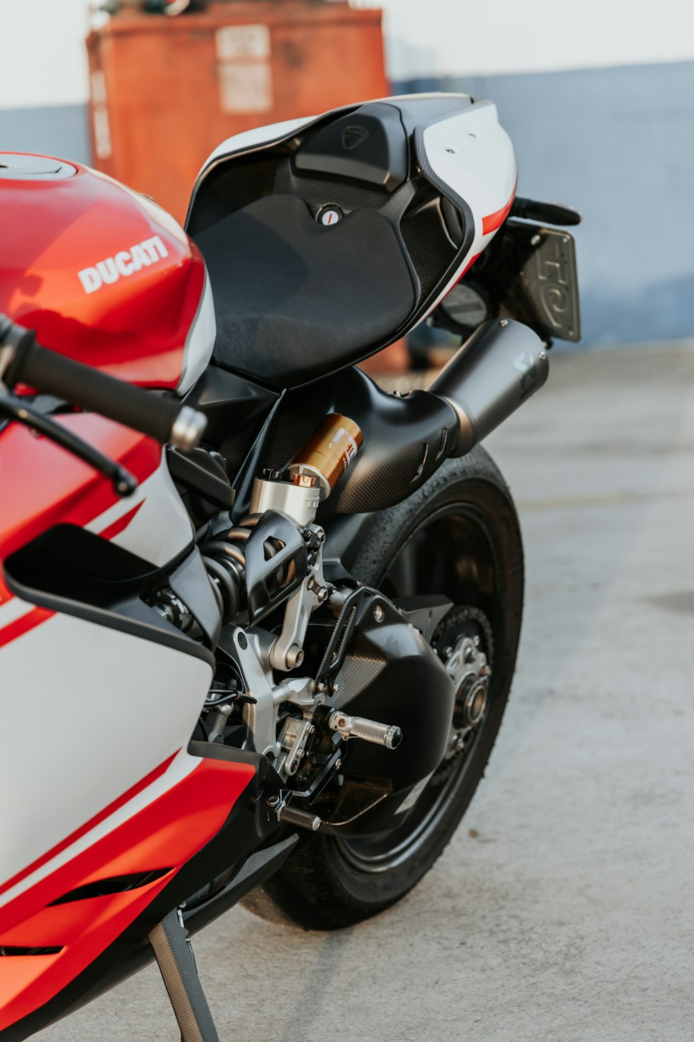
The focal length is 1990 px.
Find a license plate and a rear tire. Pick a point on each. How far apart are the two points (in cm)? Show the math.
License plate: pixel (547, 278), depth ≈ 265.1 cm
Rear tire: pixel (472, 576), depth ≈ 276.5 cm
Offset across the image ≈ 41.1 cm
Depth offset = 276.5 − 265.1 = 11.4 cm
Total distance = √(offset across the image² + depth offset²) = √(41.1² + 11.4²) = 42.7 cm
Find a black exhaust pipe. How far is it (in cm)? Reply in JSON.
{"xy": [491, 378], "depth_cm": 252.2}
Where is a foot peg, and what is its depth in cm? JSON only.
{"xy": [365, 729], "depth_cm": 230.4}
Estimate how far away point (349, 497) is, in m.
2.38
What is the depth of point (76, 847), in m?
1.96
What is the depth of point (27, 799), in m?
1.89
